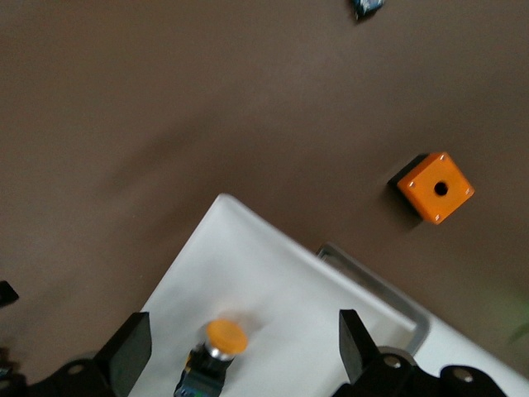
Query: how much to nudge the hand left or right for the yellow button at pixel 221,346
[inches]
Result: 1.1 in left
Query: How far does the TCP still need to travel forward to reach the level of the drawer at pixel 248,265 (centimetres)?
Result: about 12.1 cm
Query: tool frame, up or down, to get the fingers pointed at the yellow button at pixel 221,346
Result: down
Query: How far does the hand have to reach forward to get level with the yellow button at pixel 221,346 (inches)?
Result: about 4.6 in
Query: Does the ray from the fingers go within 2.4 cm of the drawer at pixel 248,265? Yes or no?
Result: yes
